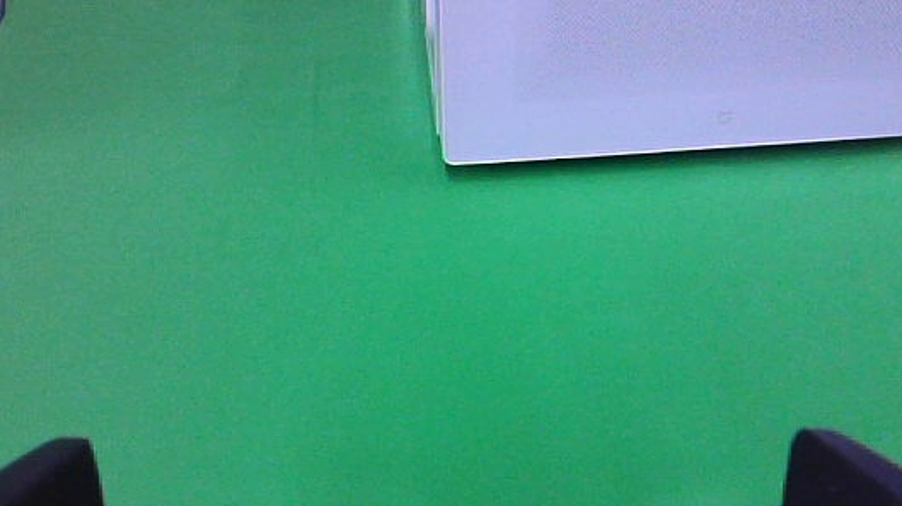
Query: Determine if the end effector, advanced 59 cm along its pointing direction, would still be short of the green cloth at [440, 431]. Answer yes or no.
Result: no
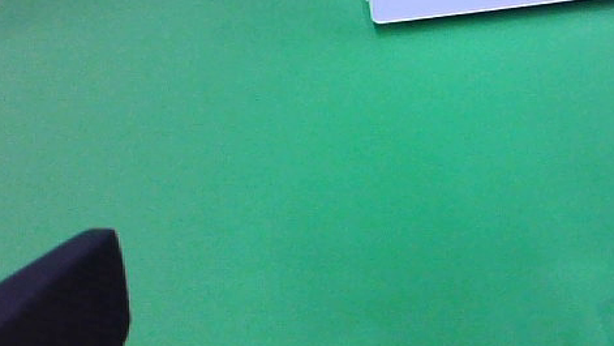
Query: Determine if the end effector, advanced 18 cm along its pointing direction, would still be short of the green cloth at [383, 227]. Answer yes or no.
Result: yes
